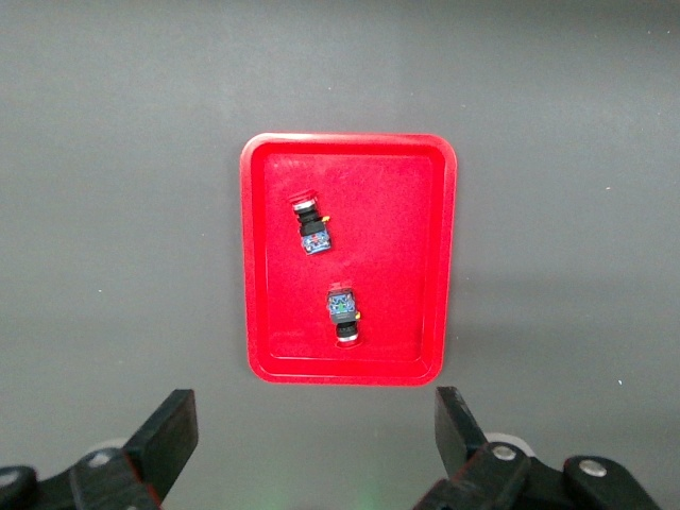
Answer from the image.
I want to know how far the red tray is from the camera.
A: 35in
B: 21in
B

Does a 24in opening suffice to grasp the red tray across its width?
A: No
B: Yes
B

